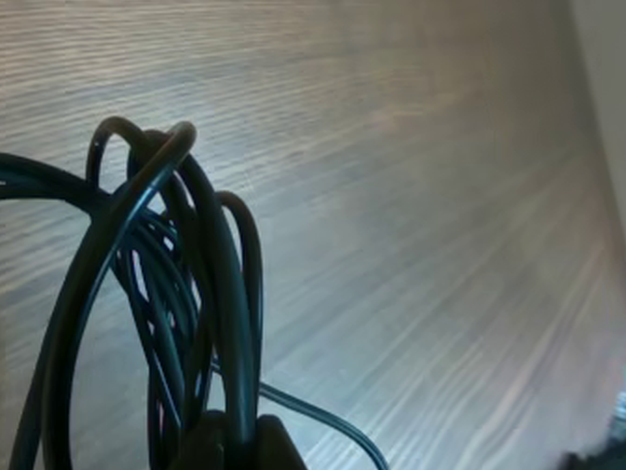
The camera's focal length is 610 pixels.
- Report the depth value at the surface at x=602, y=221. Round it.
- I'd estimate 78 cm.
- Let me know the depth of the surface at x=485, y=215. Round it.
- Looks like 49 cm.
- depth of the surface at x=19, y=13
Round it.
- It's about 20 cm away.
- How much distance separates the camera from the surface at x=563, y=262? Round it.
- Looks like 64 cm.
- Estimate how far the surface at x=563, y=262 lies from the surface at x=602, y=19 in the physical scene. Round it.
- Approximately 35 cm.
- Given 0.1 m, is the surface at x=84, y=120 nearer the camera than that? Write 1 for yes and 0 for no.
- 0
